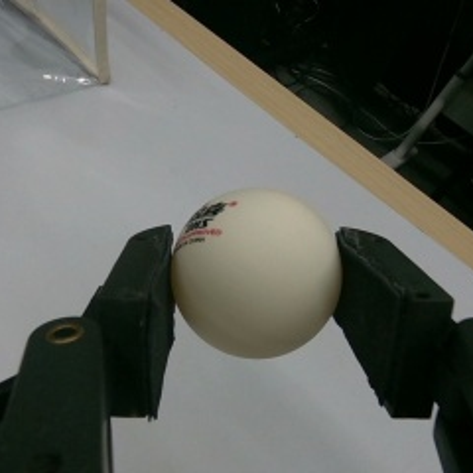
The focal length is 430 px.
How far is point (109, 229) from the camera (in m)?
0.283
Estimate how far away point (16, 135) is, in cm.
31.1
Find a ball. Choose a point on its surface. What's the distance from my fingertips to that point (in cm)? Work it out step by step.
Where the fingertips would meet: pixel (253, 260), depth ≈ 11.2 cm
Ball: pixel (257, 272), depth ≈ 8.5 cm
Forward = object depth − fingertip depth = 8.5 − 11.2 = -2.7 cm
Right of the fingertips ≈ -0.2 cm
Down from the fingertips ≈ 0.1 cm
Distance = √(forward² + right² + down²) = √((-2.7)² + (-0.2)² + 0.1²) = 2.7 cm
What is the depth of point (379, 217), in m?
0.376
